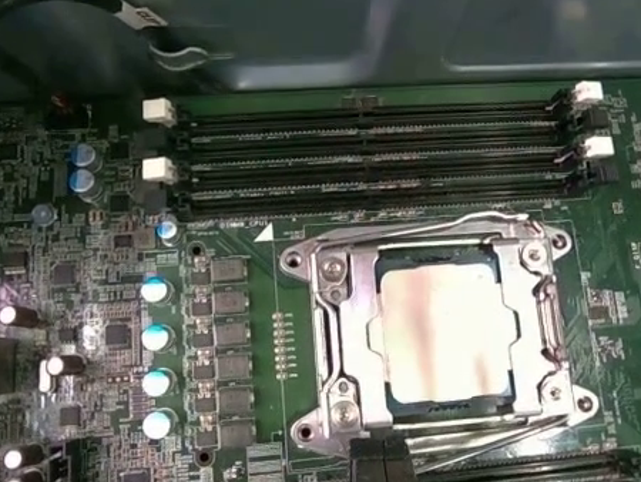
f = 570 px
[request] For this image, determine the depth of point x=636, y=216. Report lengths in metres.
[reply] 0.202 m
[request] Estimate the true distance between the cpu cover at pixel x=336, y=324 and point x=271, y=173. Report lengths in metres.
[reply] 0.056 m
[request] Looking at this photo, what's the depth of point x=214, y=159 in metres?
[reply] 0.194 m
[request] How far does point x=214, y=159 sit from point x=86, y=204 in metres?
[reply] 0.046 m
[request] Between point x=483, y=177 and point x=73, y=313, how far is it in metres?
[reply] 0.147 m
[request] Find the real distance, not the image one, between point x=466, y=110 and point x=636, y=216. Report lengths in metres.
[reply] 0.073 m
[request] I want to know how far point x=86, y=204 is from the camera. Report lengths in metres.
[reply] 0.193 m
